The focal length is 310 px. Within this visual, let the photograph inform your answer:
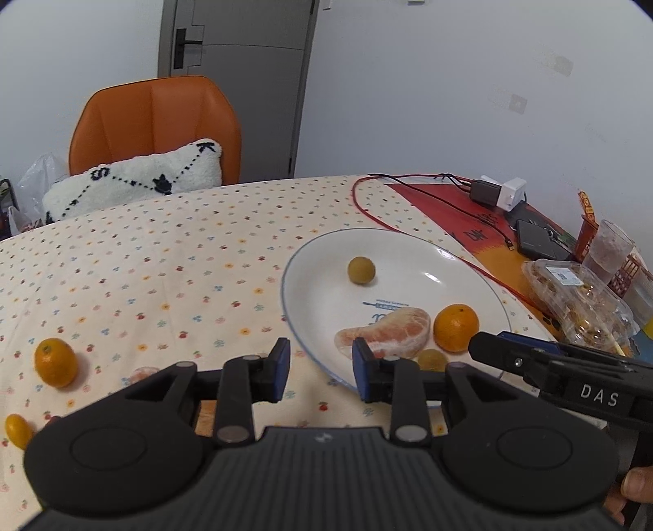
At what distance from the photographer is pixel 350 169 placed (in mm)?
1452

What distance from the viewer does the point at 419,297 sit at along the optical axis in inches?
11.69

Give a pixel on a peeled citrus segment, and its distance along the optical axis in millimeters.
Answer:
(388, 331), 232 millimeters

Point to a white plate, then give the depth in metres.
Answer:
(310, 262), 0.276 metres

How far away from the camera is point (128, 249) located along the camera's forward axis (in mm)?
298

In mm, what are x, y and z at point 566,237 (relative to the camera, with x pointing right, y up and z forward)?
(607, 89, 573)

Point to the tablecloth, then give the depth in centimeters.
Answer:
(164, 266), 28.5 centimeters

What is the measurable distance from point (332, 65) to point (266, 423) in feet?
5.521

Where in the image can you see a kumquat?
(55,362)

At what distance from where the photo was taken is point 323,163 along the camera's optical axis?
166.1 cm

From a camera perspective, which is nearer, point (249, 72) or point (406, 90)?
point (406, 90)

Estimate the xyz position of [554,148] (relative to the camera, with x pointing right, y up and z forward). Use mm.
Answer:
(633, 340, 595)

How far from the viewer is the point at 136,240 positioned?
1.024 ft

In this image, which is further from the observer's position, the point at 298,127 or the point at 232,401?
the point at 298,127

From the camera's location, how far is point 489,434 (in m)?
0.053

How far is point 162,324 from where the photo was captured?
23.0 cm

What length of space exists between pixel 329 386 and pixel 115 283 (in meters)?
0.231

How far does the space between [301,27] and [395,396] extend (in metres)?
1.974

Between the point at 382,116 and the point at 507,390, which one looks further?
the point at 382,116

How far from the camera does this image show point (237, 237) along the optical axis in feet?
1.126

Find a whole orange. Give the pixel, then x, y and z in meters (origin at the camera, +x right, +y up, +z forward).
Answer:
[455, 326], at (0.109, -0.045, 0.231)

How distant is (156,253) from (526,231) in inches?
24.08
